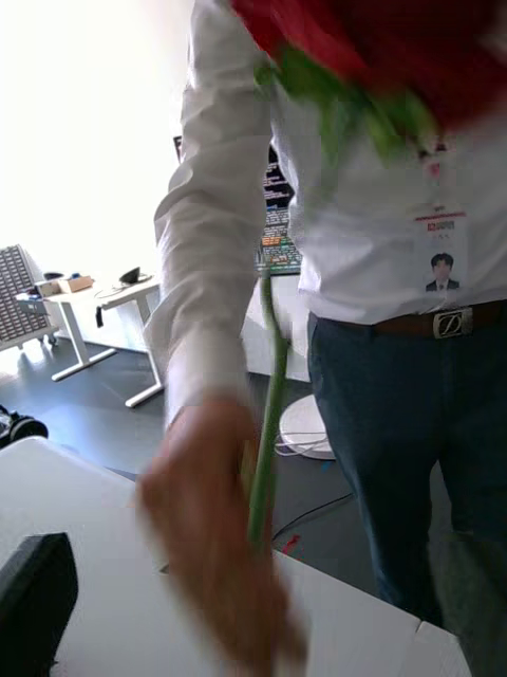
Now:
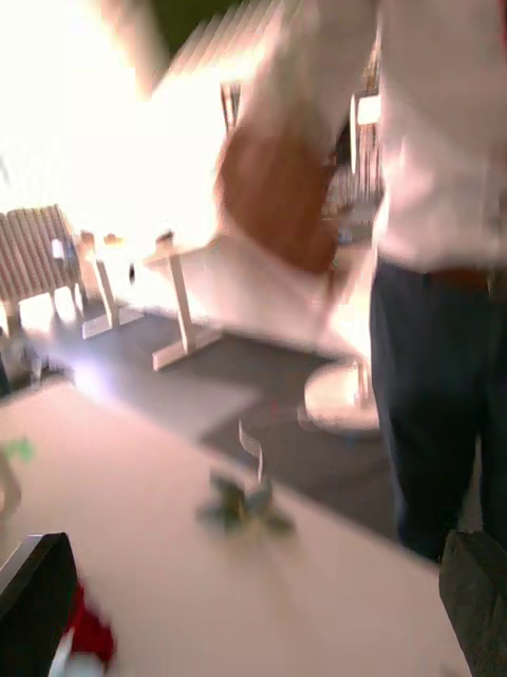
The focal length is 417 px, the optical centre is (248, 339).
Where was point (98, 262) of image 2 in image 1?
[64, 303]
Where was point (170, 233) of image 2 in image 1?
[136, 270]
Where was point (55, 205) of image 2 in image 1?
[16, 246]
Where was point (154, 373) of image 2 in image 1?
[127, 412]
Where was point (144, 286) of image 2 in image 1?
[112, 326]
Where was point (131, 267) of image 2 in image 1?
[97, 307]
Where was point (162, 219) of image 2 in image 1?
[126, 256]
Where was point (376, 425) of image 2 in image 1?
hidden
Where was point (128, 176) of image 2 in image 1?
[90, 216]
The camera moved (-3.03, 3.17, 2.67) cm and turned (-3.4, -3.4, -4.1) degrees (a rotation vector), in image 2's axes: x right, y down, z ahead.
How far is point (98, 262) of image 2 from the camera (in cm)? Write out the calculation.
Same point in image 1: (64, 303)
Lens distortion: small
With the camera's turn undone = (64, 303) rotated by (3.4, 3.4, 4.1) degrees = (95, 267)
Parallax in y = 267 - 262 = 5 px, too small to triangulate
Estimated depth: about 351.9 cm
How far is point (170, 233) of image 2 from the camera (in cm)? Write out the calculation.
Same point in image 1: (136, 270)
Lens distortion: small
With the camera's turn undone = (136, 270) rotated by (3.4, 3.4, 4.1) degrees = (167, 238)
Parallax in y = 238 - 233 = 5 px, too small to triangulate
Estimated depth: about 283.8 cm
